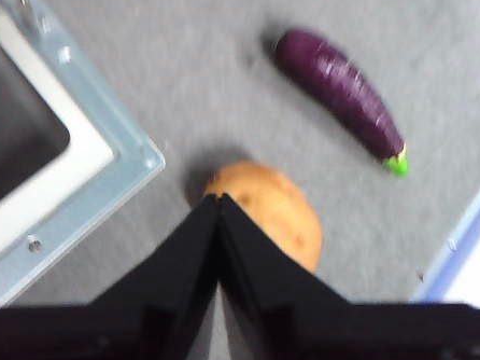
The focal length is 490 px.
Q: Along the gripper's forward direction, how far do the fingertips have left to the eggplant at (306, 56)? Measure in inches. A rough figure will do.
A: The axial distance from the jaws to the eggplant at (306, 56) is 11 inches.
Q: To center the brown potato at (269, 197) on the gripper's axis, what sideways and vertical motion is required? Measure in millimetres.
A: Aligning the claw with the brown potato at (269, 197) in gripper coordinates takes 34 millimetres to the right and 96 millimetres down.
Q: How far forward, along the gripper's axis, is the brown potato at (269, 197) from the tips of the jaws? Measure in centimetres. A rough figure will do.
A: The gripper's remaining advance to be level with the brown potato at (269, 197) is 18 centimetres.
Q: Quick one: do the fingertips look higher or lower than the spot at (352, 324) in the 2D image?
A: The fingertips are higher in the 2D image.
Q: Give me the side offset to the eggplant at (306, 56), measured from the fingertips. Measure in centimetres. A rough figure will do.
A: The side offset from the fingertips to the eggplant at (306, 56) works out to 7 centimetres to the right.
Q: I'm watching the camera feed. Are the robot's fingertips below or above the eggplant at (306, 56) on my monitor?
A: In the picture, the robot's fingertips are below the eggplant at (306, 56).
